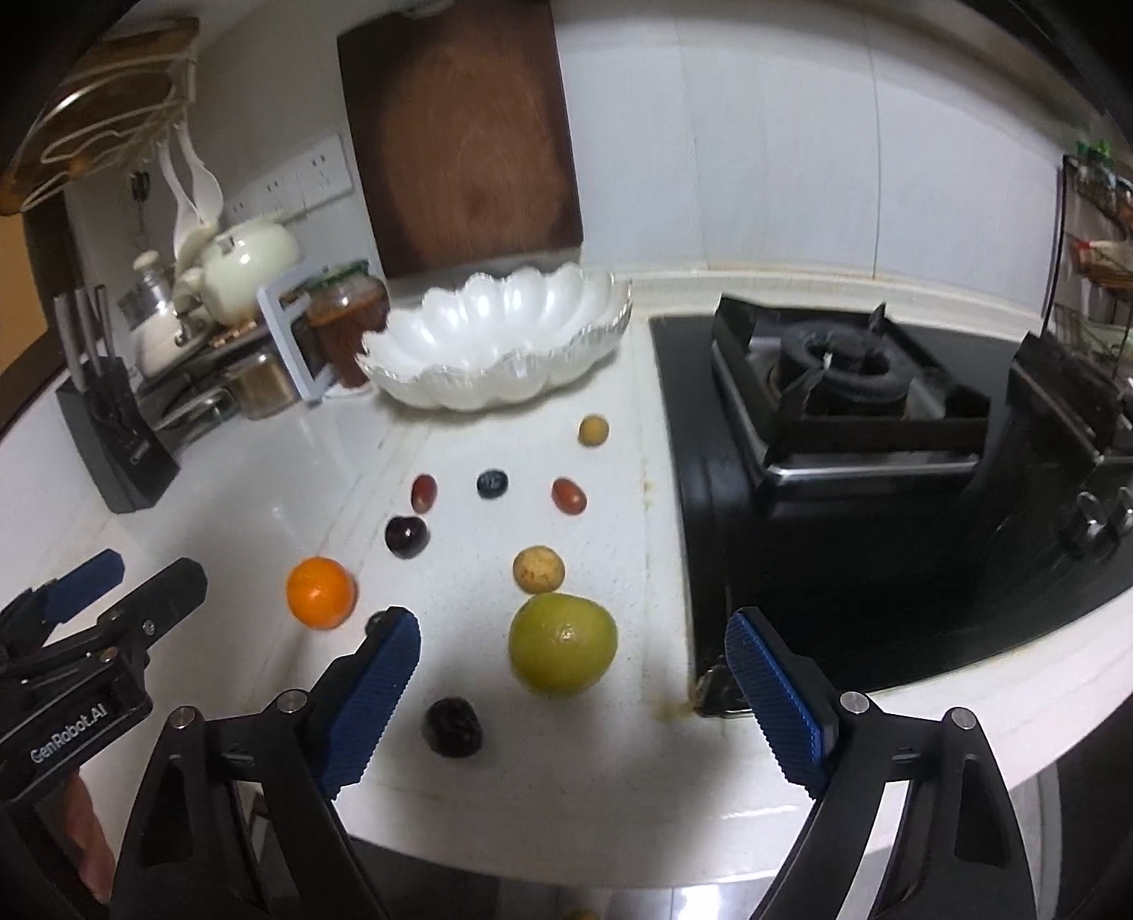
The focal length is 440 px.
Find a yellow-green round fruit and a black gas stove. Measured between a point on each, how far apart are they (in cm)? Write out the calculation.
Yellow-green round fruit: at (564, 640), depth: about 17.0 cm
Black gas stove: at (918, 499), depth: about 23.2 cm
Offset in the image plane: about 24.8 cm
Depth offset = 23.2 - 17.0 = 6.2 cm
Distance = sqrt(offset in the image plane^2 + depth offset^2) = sqrt(24.8^2 + 6.2^2) = 25.6 cm
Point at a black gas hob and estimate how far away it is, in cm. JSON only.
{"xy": [891, 586], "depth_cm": 19.3}
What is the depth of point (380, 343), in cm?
42.5
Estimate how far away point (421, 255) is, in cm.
48.0
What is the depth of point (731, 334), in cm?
33.3
